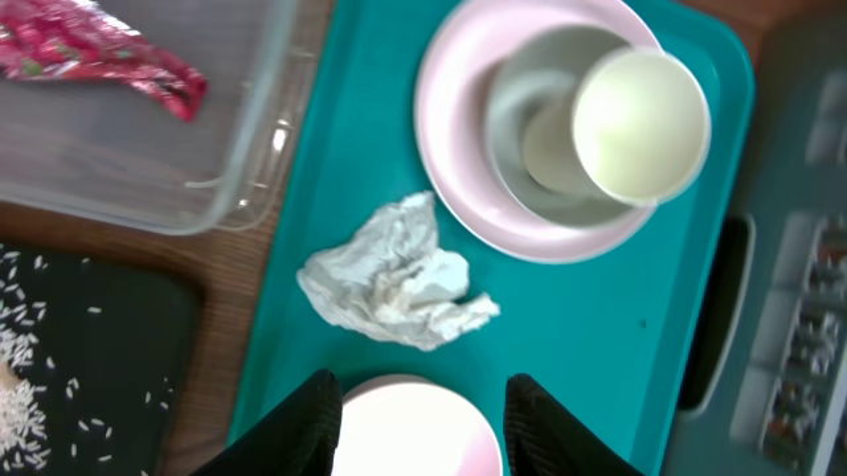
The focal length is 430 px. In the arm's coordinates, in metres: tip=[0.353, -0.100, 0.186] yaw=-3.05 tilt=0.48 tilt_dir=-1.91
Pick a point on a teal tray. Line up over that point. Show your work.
Teal tray: pixel (592, 329)
Spot straight below the gripper: (363, 284)
Offset right in the picture ≈ 0.167 m
Offset up in the picture ≈ -0.037 m
Picture right, in the arm's axes = (cos(yaw), sin(yaw)) = (cos(-3.05), sin(-3.05)) = (-0.996, -0.091)
Picture up, in the arm's axes = (-sin(yaw), cos(yaw)) = (0.091, -0.996)
Move = offset right × picture right + offset up × picture up = 0.167 × (-0.996, -0.091) + (-0.037) × (0.091, -0.996) = (-0.170, 0.022) m
Target = tip + move = (0.353, -0.100) + (-0.170, 0.022) = (0.183, -0.078) m
Length of the move = √((-0.170)² + 0.022²) = 0.171 m
Lined up to begin with (within 0.02 m)? 0.171 ≥ 0.02, so no
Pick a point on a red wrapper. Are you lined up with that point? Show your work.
Red wrapper: pixel (66, 44)
Spot straight below the gripper: (363, 284)
Offset right in the picture ≈ -0.152 m
Offset up in the picture ≈ 0.129 m
Picture right, in the arm's axes = (cos(yaw), sin(yaw)) = (cos(-3.05), sin(-3.05)) = (-0.996, -0.091)
Picture up, in the arm's axes = (-sin(yaw), cos(yaw)) = (0.091, -0.996)
Move = offset right × picture right + offset up × picture up = -0.152 × (-0.996, -0.091) + 0.129 × (0.091, -0.996) = (0.163, -0.115) m
Target = tip + move = (0.353, -0.100) + (0.163, -0.115) = (0.516, -0.215) m
Length of the move = √(0.163² + (-0.115)²) = 0.199 m
Lined up (within 0.02 m)? 0.199 ≥ 0.02, so no
